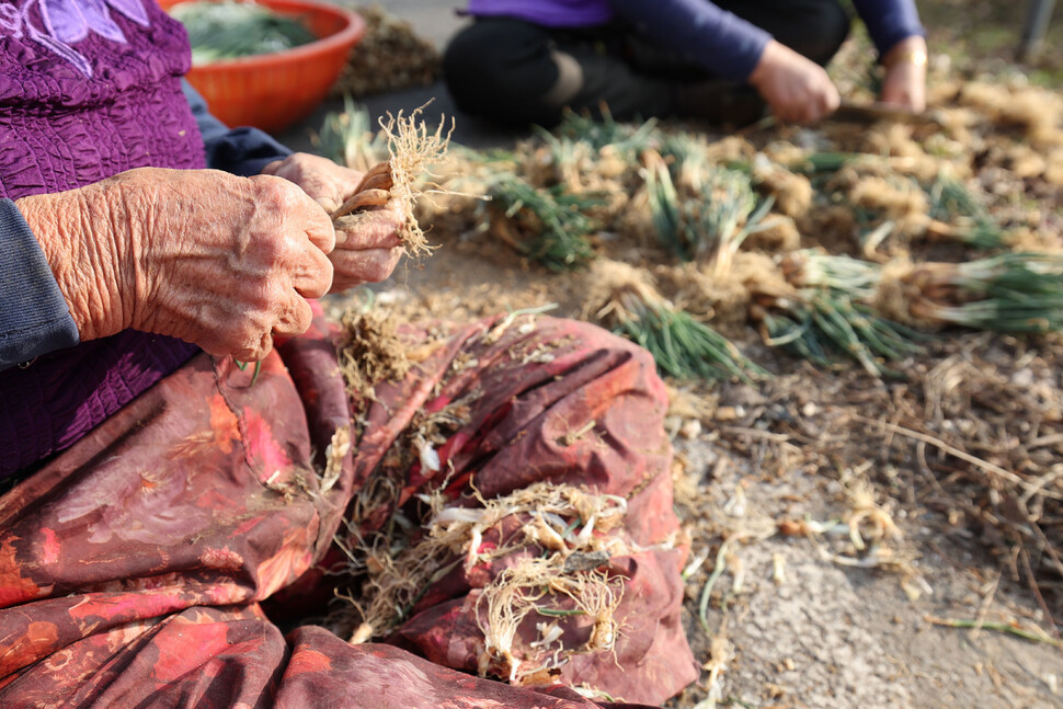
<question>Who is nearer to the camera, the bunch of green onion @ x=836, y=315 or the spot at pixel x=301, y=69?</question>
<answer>The bunch of green onion @ x=836, y=315</answer>
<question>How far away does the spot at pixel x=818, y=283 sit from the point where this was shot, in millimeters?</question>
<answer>~1383 millimeters</answer>
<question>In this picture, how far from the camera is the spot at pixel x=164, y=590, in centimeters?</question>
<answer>~80.2 centimeters</answer>
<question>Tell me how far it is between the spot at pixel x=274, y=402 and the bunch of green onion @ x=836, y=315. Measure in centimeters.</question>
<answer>~75.4 centimeters</answer>
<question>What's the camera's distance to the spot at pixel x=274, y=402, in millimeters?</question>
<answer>~888 millimeters</answer>
